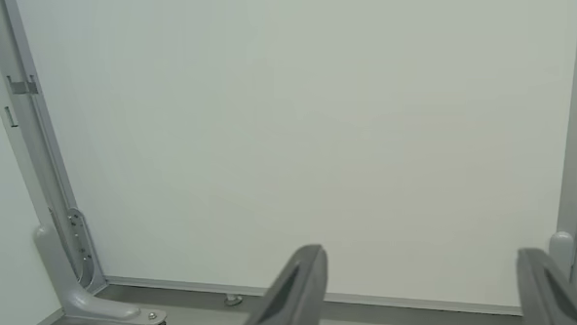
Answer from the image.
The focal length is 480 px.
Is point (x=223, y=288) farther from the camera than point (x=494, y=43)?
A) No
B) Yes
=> B)
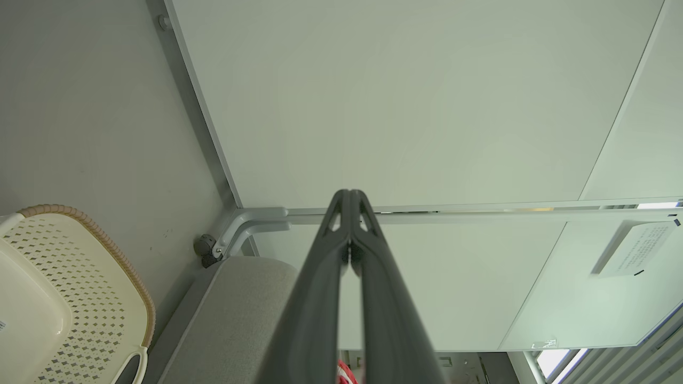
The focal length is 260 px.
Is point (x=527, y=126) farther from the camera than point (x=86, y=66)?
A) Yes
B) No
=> A)
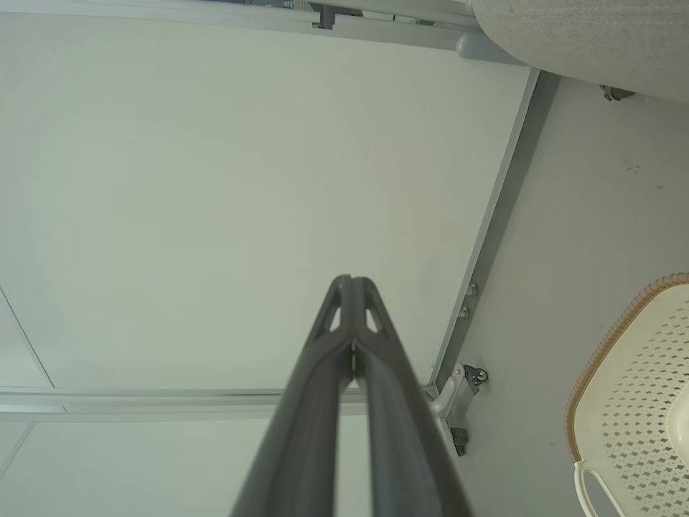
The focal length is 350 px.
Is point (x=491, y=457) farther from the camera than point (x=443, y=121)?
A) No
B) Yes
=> B)
